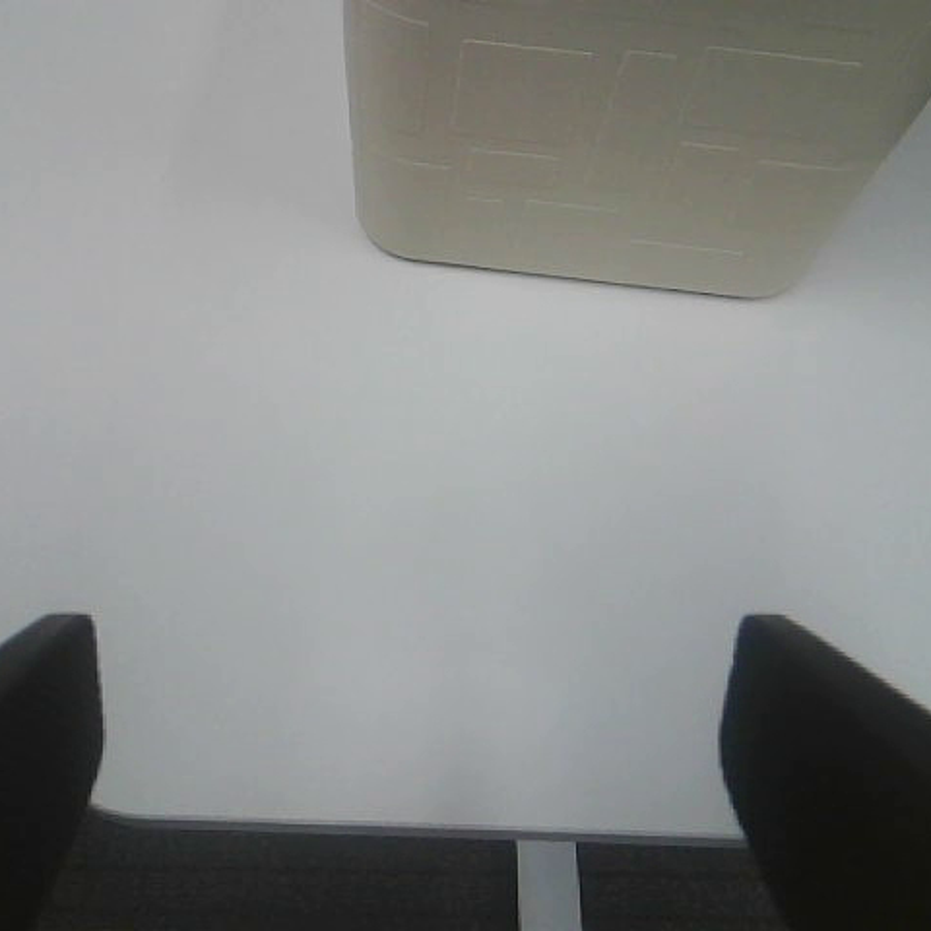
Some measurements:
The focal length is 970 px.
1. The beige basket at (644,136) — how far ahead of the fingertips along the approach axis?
Roughly 11.6 inches ahead of the tips.
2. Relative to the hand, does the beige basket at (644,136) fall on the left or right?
I'm going with right.
